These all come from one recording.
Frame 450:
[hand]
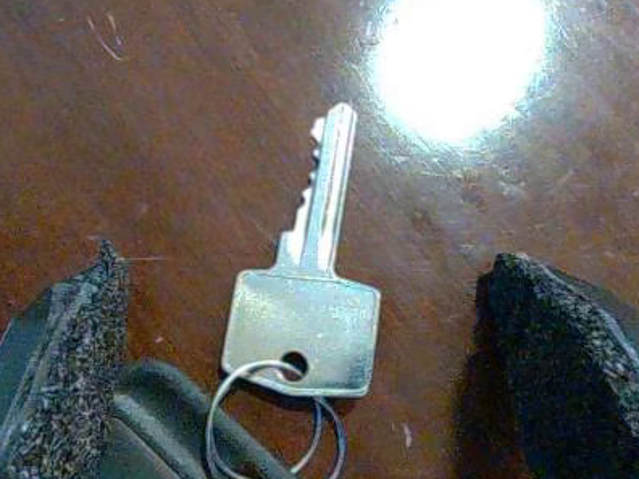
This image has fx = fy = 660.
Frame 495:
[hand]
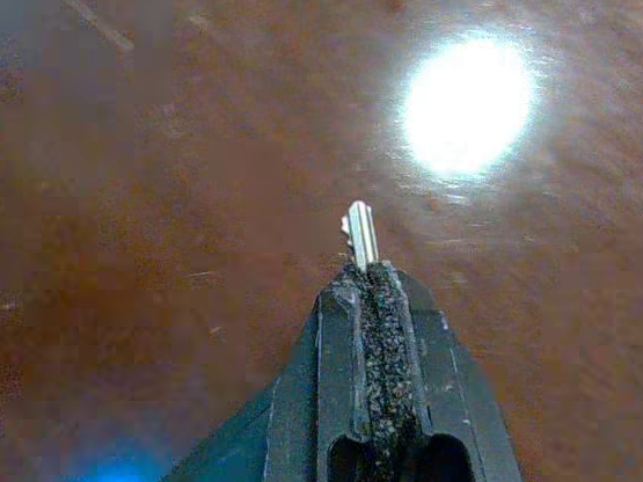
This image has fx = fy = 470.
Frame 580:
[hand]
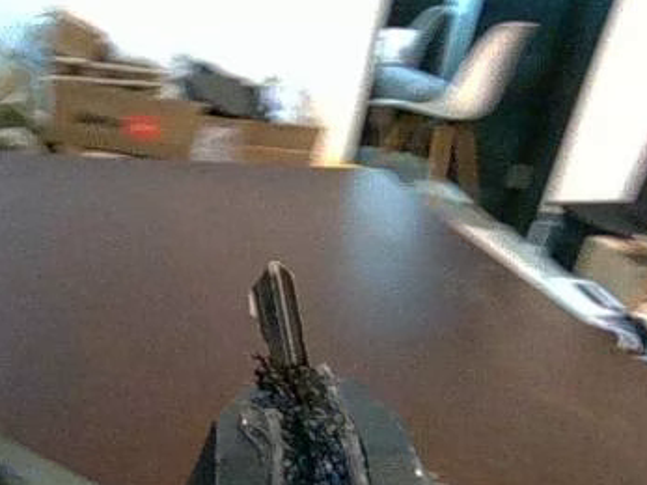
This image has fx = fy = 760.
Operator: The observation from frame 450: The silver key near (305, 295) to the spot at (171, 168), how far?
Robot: 3.4 centimeters
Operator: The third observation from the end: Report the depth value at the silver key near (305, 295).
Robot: 11.0 centimeters
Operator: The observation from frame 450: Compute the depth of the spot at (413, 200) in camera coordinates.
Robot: 11.6 centimeters
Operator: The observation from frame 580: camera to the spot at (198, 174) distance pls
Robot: 86.5 centimeters
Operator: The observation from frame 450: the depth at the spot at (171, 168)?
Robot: 11.6 centimeters
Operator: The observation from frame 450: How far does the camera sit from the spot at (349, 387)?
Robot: 10.6 centimeters
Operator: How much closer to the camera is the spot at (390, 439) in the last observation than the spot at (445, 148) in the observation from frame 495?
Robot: 5.5 centimeters
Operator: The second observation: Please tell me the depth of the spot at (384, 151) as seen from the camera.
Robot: 14.0 centimeters
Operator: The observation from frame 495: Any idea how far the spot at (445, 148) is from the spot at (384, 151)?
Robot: 1.8 centimeters
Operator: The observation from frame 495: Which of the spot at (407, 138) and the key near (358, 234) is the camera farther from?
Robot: the spot at (407, 138)
